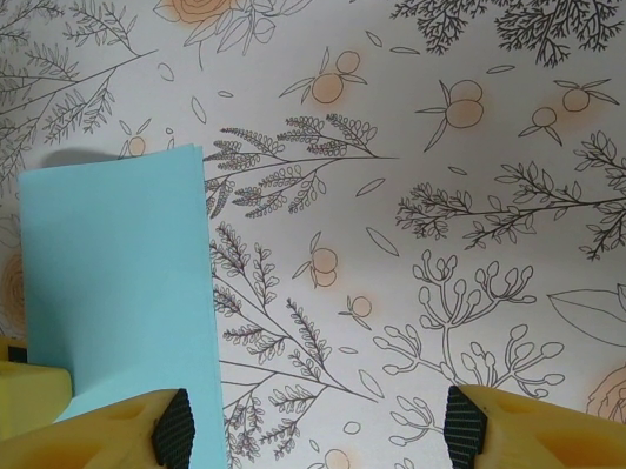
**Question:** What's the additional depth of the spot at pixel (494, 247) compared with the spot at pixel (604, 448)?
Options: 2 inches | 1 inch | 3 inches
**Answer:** 3 inches

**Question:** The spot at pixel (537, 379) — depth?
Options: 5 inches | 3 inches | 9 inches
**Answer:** 5 inches

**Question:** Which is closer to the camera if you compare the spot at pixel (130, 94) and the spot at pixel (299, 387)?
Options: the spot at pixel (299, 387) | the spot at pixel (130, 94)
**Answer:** the spot at pixel (299, 387)

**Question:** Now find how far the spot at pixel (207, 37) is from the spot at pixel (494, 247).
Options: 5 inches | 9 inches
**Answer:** 5 inches

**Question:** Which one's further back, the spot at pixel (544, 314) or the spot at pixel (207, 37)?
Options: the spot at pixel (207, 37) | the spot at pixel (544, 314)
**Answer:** the spot at pixel (207, 37)

